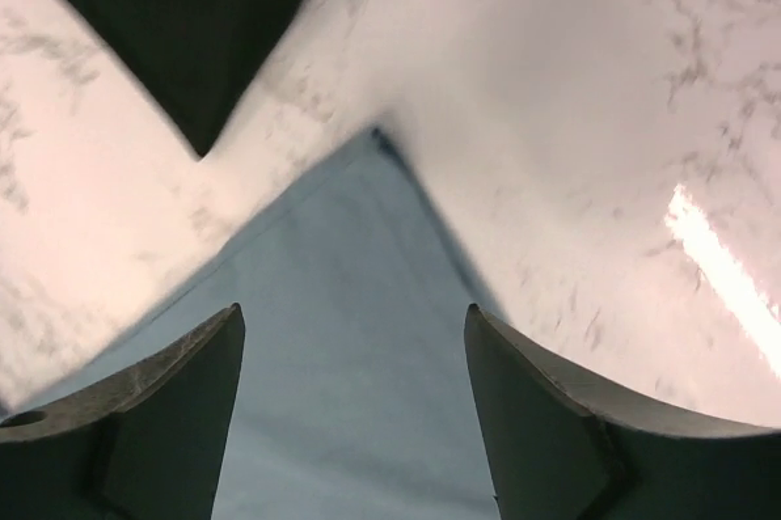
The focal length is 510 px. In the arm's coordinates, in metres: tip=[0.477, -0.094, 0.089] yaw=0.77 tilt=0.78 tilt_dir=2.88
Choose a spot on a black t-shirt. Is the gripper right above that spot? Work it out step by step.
Black t-shirt: at (194, 9)
Where the gripper would land: (432, 265)
Gap right in the image ≈ -0.096 m
Gap up in the image ≈ 0.104 m
Image right, in the arm's axes = (cos(yaw), sin(yaw)) = (cos(0.77), sin(0.77)) = (0.718, 0.696)
Image up, in the arm's axes = (-sin(yaw), cos(yaw)) = (-0.696, 0.718)
Move = gap right × image right + gap up × image up = -0.096 × (0.718, 0.696) + 0.104 × (-0.696, 0.718) = (-0.141, 0.008) m
New position = tip + move = (0.477, -0.094) + (-0.141, 0.008) = (0.336, -0.086) m
Distance to move = √((-0.141)² + 0.008²) = 0.141 m
Lined up (within 0.02 m)? 0.141 ≥ 0.02, so no
